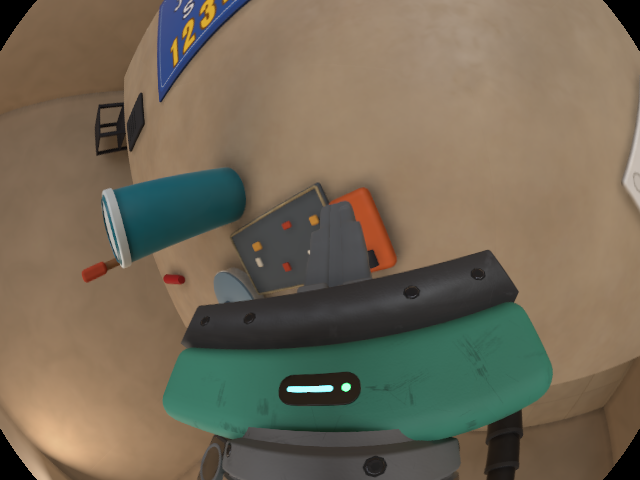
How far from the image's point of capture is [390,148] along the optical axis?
223mm

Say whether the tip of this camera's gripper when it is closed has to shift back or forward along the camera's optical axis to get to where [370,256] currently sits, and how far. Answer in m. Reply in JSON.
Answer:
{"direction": "forward", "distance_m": 0.099}

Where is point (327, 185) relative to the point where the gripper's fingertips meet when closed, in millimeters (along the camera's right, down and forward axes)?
(-3, -52, 125)

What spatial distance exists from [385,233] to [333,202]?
0.07 m

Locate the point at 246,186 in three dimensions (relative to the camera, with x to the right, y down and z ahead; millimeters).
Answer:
(-121, -88, 348)

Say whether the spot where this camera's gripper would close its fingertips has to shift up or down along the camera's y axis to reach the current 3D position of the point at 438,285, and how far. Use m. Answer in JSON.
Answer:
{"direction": "down", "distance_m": 0.029}

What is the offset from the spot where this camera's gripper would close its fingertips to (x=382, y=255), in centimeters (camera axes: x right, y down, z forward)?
(5.9, 3.4, 9.8)

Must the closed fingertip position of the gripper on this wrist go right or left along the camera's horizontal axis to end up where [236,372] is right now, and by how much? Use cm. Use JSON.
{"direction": "left", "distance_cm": 3.6}

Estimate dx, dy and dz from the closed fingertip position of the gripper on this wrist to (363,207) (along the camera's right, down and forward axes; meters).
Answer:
(0.035, -0.019, 0.091)

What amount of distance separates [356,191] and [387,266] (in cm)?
9.3

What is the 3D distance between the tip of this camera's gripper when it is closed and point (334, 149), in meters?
0.14

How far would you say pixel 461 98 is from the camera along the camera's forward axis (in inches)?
6.49

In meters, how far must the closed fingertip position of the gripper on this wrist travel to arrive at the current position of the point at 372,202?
0.10

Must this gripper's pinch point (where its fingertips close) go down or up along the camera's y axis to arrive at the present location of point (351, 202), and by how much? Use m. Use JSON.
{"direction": "up", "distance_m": 0.025}

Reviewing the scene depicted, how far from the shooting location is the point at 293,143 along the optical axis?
280mm

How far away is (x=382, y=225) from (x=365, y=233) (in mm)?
21

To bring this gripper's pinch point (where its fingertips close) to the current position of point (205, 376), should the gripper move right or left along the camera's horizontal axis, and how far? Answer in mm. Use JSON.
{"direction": "left", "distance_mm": 46}

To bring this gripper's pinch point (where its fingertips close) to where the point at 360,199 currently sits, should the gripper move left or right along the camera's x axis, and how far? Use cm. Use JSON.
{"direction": "right", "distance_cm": 3.2}

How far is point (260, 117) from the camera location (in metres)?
0.29

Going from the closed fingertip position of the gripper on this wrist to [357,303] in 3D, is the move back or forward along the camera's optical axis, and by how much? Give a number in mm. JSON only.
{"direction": "back", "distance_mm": 91}
